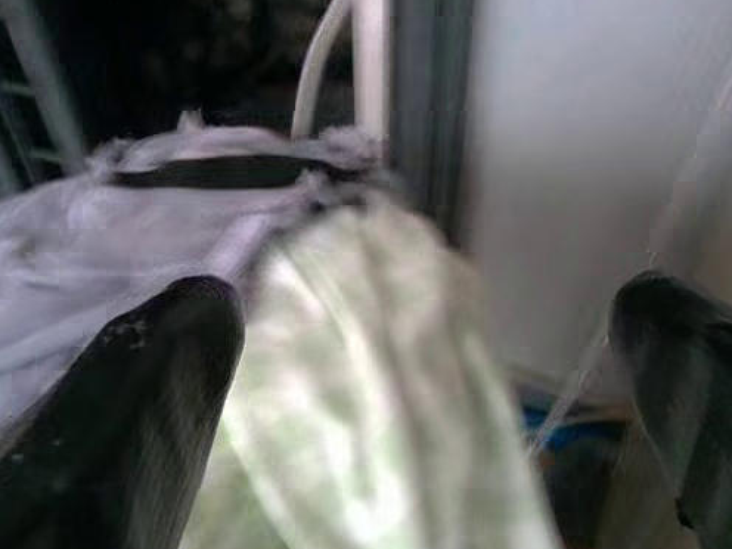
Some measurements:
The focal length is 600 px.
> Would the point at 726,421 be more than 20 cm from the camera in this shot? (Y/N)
N
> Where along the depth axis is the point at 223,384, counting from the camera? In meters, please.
0.098 m
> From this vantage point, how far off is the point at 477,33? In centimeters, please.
61.2 cm
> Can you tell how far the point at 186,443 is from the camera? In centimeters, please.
8.0 cm
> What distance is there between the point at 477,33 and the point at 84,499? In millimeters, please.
631 mm
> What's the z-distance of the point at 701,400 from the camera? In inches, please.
2.9 in
